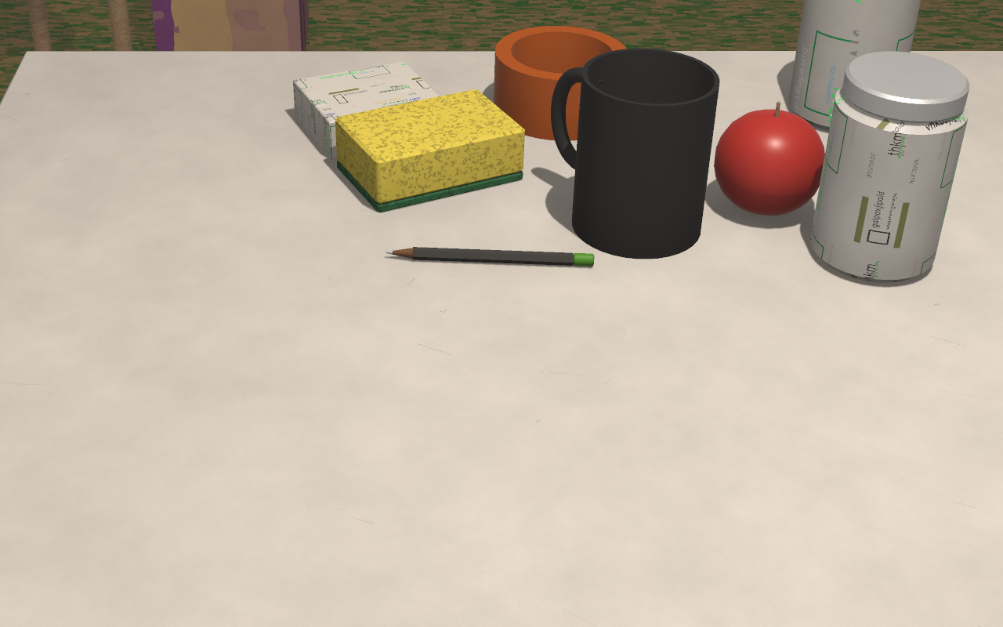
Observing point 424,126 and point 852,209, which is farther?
point 424,126

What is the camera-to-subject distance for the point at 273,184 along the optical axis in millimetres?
971

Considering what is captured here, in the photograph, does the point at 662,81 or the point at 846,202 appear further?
the point at 662,81

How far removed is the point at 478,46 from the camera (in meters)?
2.778

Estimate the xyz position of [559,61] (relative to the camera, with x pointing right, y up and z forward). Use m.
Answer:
(0.044, 0.194, 1.098)

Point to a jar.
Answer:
(889, 165)

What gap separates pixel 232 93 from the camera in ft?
3.566

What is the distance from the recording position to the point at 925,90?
830 millimetres

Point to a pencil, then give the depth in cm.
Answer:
(496,256), 89.1 cm

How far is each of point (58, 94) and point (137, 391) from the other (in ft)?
1.284

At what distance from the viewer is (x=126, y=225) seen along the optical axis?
92.0 centimetres

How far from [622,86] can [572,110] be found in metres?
0.104

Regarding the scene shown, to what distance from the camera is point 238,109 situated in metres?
1.065

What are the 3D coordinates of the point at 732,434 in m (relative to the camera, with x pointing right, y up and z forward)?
(0.123, -0.065, 0.759)

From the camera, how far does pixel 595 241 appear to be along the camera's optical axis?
0.911 meters

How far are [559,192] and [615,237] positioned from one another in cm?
8.8

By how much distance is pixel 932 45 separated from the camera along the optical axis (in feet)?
9.357

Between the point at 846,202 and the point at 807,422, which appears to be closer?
the point at 807,422

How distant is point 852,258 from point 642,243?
130 millimetres
